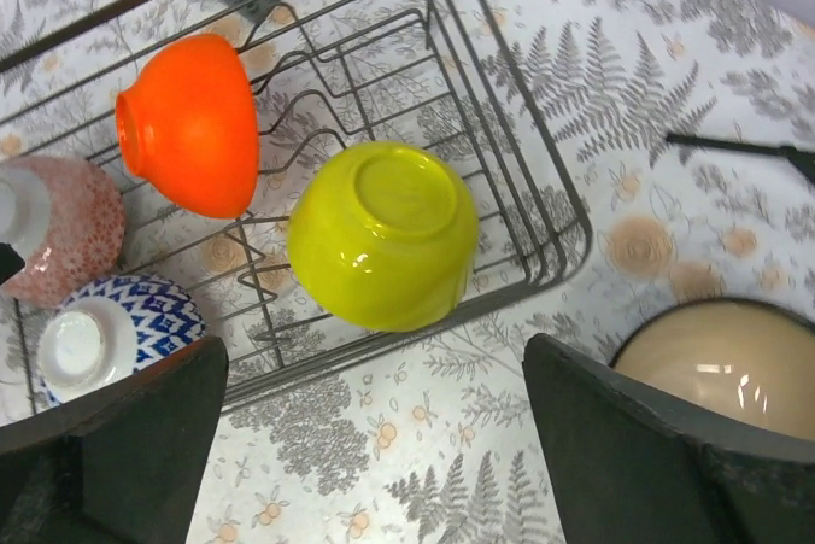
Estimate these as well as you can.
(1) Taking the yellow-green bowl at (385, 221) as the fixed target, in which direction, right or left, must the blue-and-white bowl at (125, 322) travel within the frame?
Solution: Right.
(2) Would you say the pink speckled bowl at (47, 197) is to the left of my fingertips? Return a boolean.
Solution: True
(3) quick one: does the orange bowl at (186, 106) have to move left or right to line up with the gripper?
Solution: Right.
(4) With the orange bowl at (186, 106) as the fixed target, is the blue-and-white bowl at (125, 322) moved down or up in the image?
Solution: Up.
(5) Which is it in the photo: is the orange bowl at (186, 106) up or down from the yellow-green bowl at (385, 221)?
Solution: Up.
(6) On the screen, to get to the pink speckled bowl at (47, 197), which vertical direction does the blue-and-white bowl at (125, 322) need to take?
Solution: Up.
